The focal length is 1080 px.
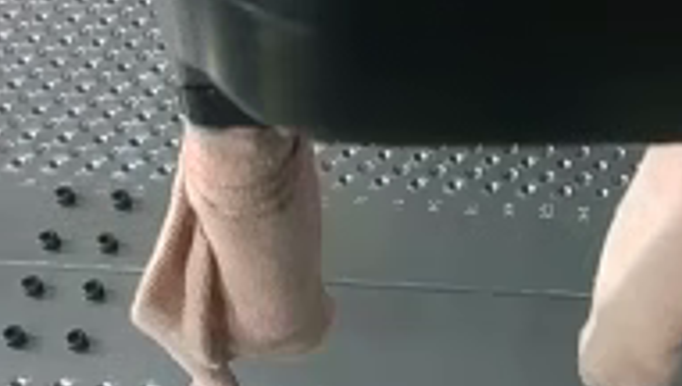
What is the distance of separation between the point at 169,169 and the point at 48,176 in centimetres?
6.5

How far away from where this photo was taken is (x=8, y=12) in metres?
0.697

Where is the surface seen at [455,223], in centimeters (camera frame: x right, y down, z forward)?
(6.0, 1.6, 57.0)

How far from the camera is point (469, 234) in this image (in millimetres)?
564

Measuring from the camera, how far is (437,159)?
1.978 ft

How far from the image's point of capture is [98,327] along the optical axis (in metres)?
0.534

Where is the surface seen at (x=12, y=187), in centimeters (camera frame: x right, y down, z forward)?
(-17.6, -0.2, 59.8)

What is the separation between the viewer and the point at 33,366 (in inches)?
20.51

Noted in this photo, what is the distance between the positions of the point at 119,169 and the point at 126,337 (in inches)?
4.45

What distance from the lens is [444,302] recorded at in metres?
0.537

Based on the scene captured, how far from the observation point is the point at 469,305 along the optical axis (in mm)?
534

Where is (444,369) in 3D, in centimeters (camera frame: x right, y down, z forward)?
(4.9, 8.4, 51.0)

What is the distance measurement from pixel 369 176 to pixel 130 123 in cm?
14.3

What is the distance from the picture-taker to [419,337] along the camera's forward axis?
52.2 centimetres

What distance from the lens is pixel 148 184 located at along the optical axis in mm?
598
